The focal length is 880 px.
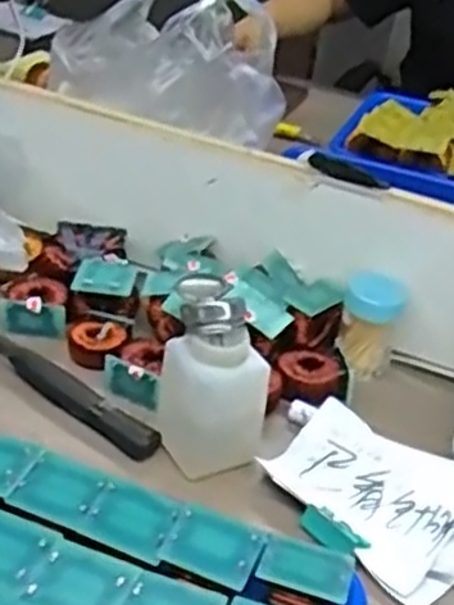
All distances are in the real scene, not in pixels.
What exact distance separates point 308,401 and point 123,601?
257 millimetres

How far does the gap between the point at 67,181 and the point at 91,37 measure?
15.4 centimetres

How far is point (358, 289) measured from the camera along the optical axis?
0.67 metres

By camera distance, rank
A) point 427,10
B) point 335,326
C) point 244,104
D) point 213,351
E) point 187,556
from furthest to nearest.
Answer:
point 427,10 > point 244,104 > point 335,326 > point 213,351 > point 187,556

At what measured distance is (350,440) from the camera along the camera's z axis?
591 mm

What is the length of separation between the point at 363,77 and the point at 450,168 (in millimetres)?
766

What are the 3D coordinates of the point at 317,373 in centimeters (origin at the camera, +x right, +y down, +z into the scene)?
(6.7, 5.3, 65.1)

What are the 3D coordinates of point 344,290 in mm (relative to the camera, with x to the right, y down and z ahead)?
(92, -9, 687)

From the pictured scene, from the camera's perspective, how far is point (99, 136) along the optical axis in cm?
76.1

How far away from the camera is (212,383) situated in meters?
0.54

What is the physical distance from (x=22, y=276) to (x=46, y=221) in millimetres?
93

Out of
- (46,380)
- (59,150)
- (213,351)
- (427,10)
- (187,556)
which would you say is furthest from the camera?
(427,10)

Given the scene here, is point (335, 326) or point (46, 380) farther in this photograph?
point (335, 326)

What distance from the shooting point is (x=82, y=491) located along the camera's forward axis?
47.5 centimetres

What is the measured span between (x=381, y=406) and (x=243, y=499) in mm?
162

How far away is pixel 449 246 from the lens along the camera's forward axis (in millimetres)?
674

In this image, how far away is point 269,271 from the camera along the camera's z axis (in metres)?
0.72

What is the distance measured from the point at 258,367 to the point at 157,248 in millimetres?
243

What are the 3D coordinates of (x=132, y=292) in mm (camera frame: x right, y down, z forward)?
(-74, -7, 693)

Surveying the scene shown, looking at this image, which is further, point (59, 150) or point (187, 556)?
point (59, 150)

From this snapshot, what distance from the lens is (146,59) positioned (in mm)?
790

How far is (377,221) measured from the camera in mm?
686
